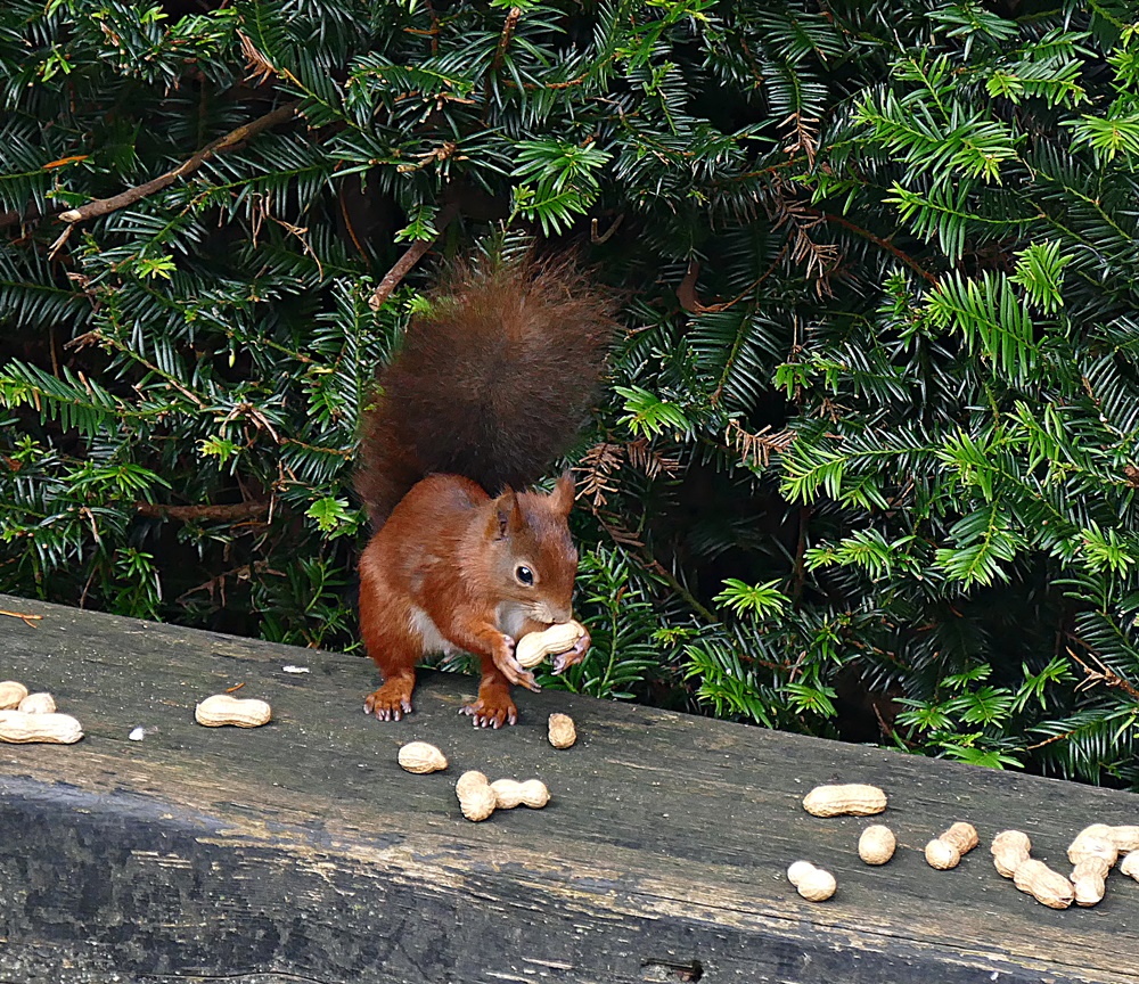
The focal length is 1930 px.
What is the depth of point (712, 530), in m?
1.127
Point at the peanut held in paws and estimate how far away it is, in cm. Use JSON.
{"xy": [547, 642], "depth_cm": 93.7}
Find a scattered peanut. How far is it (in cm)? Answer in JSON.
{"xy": [844, 801], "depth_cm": 90.4}
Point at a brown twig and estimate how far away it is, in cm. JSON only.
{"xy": [181, 169], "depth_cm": 106.1}
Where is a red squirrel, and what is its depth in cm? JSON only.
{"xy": [475, 475], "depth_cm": 100.7}
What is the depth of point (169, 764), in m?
0.892
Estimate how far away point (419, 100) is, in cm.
101.8
